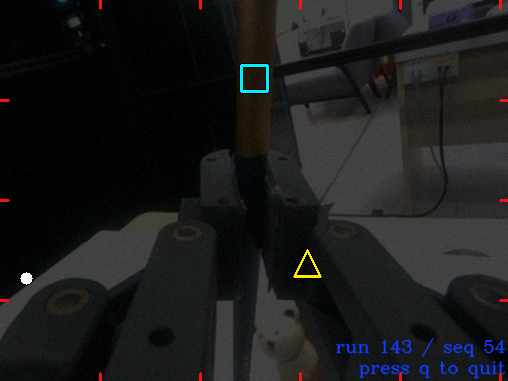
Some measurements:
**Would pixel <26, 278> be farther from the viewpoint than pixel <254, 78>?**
yes

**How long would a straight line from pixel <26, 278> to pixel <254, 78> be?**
1.31 m

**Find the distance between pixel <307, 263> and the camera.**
0.08 m

